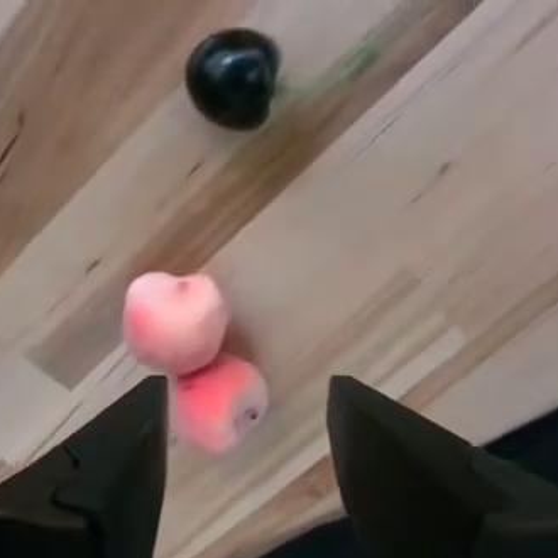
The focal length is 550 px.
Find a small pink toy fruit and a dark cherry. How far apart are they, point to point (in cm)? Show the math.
Small pink toy fruit: pixel (176, 310), depth ≈ 15.7 cm
Dark cherry: pixel (232, 66), depth ≈ 13.8 cm
Difference across the image ≈ 6.3 cm
Depth difference = 15.7 - 13.8 = 1.9 cm
Straight-line distance = sqrt(difference across the image^2 + depth difference^2) = sqrt(6.3^2 + 1.9^2) = 6.6 cm
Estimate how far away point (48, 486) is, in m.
0.063
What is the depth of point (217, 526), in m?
0.219
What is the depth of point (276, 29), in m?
0.151
